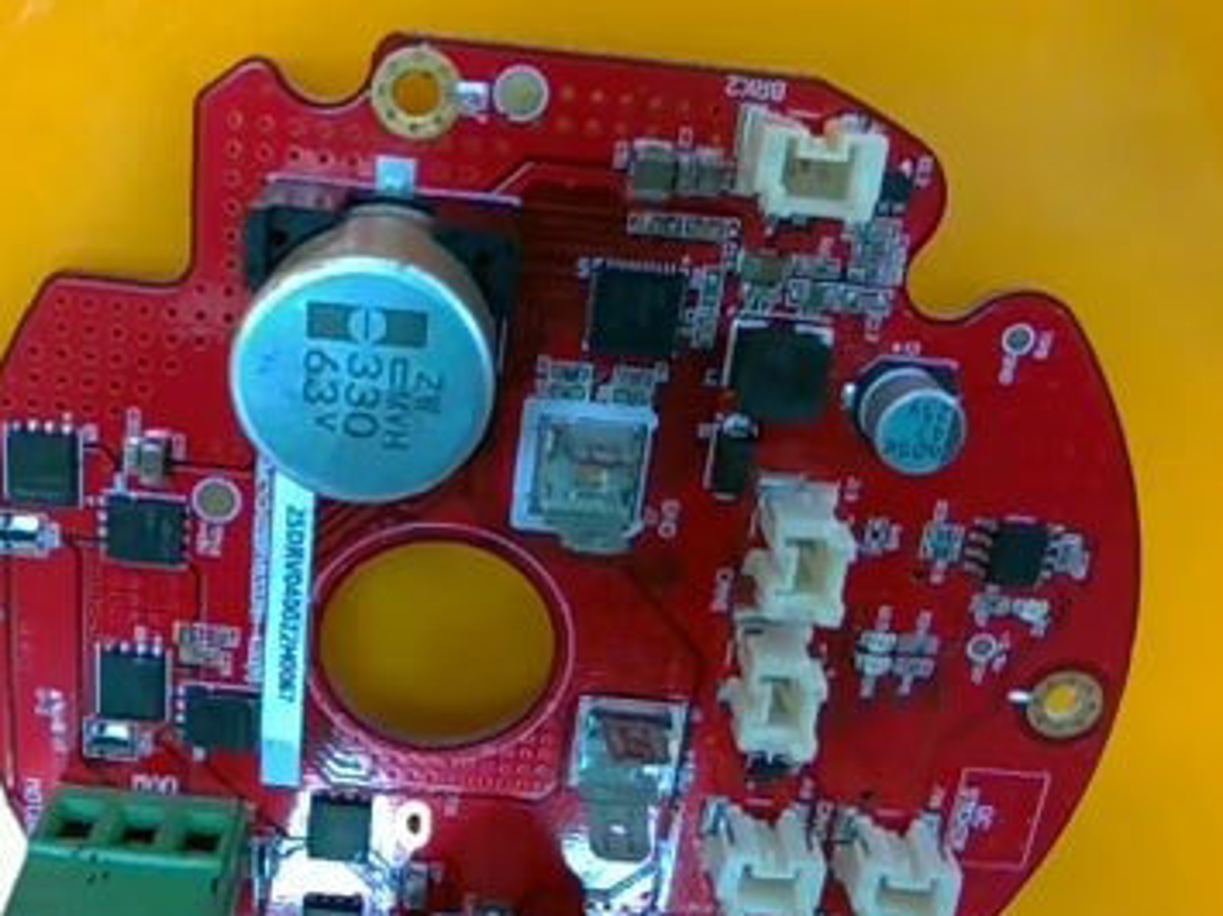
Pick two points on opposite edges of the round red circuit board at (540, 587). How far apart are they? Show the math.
Real size ≈ 9.0 cm
Opposite edges: (98, 277), (1000, 910)
Size in the image = √((1000 - 98)² + (910 - 277)²) = 1102 px
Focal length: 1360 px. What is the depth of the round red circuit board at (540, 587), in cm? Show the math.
Distance from the camera = focal length · real size / size in the image = 1360 · 9.0 / 1102 = 11.1 cm
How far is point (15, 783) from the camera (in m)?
0.110
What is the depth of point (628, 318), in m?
0.095
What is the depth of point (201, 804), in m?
0.110
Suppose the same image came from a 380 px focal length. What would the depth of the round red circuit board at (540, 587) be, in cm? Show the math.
Distance from the camera = focal length · real size / size in the image = 380 · 9.0 / 1102 = 3.1 cm
